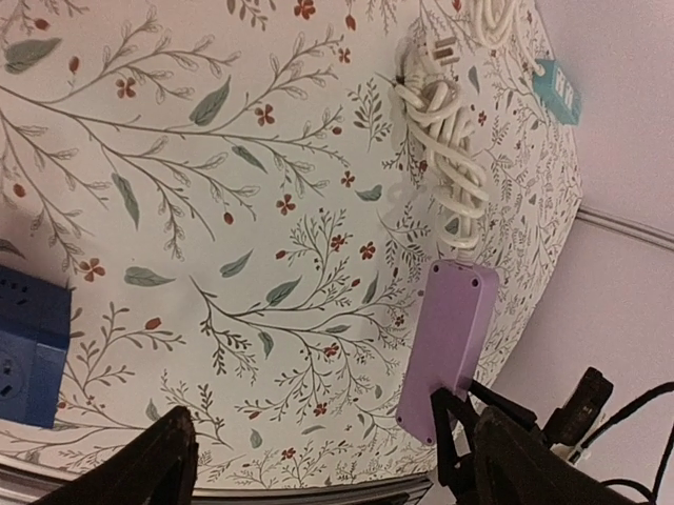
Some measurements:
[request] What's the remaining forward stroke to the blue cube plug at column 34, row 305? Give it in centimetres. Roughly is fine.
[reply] 4
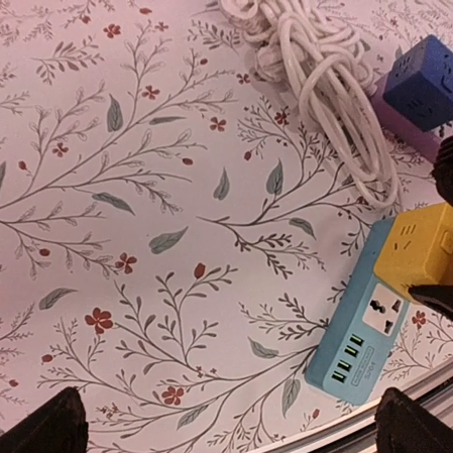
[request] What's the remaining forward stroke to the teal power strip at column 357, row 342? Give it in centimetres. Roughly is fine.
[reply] 12
